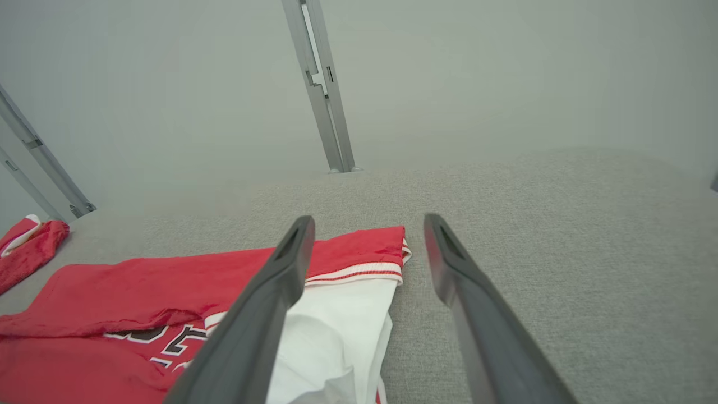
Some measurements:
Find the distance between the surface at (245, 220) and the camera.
~378 millimetres

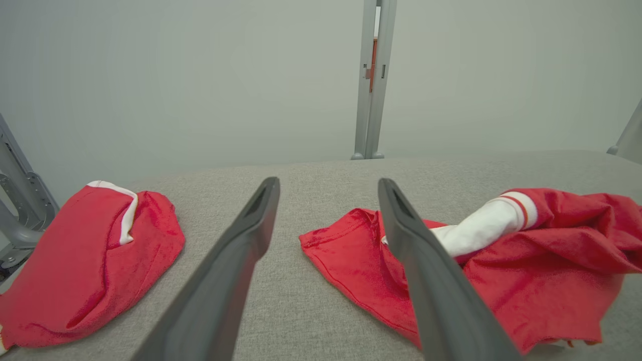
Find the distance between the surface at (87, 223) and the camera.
~240 millimetres

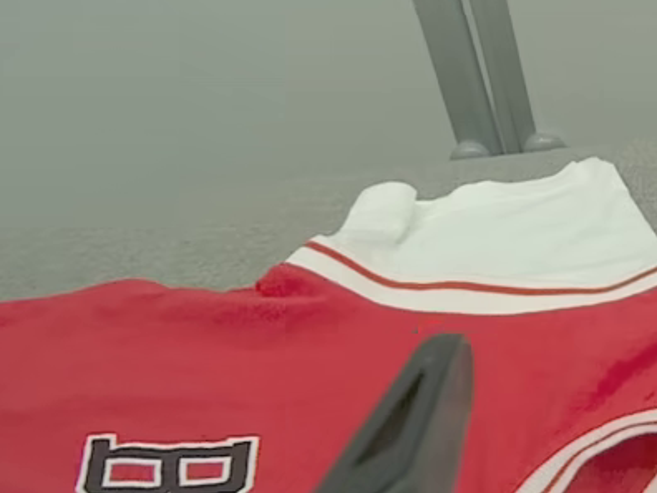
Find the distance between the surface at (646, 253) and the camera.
~293 millimetres

